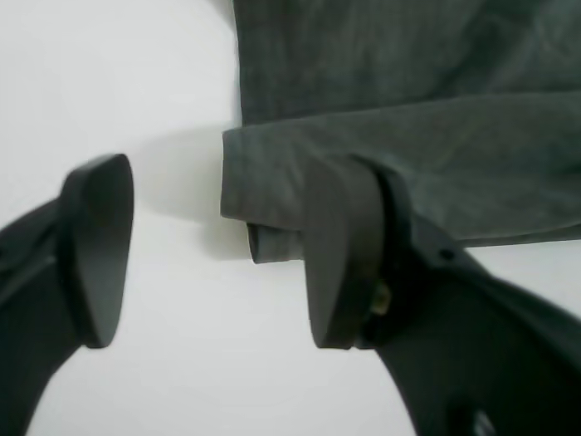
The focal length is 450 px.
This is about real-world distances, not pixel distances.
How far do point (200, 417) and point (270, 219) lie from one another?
11.6 cm

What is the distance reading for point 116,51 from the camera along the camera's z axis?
209 millimetres

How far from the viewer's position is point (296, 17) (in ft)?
0.701

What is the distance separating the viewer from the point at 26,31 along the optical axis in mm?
203

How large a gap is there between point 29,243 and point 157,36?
0.534 feet

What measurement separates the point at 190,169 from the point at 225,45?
6.2cm

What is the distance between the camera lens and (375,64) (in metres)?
0.221

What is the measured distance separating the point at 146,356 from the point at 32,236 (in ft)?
0.553

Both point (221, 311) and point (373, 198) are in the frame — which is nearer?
point (373, 198)

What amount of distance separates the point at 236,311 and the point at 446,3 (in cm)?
18.0

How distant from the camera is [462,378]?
0.076 m

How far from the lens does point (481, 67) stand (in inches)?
8.89

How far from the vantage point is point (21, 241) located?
77 mm

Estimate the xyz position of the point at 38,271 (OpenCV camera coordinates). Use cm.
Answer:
(-4.4, 0.9, 7.4)

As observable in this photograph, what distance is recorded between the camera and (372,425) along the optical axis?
9.72 inches

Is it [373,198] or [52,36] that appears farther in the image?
[52,36]

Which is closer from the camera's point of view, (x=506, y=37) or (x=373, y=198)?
(x=373, y=198)

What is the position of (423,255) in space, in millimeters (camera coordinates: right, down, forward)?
(23, 6, 83)

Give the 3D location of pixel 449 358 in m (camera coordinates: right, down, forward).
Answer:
(0.026, 0.023, 0.079)

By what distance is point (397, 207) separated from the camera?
0.280ft
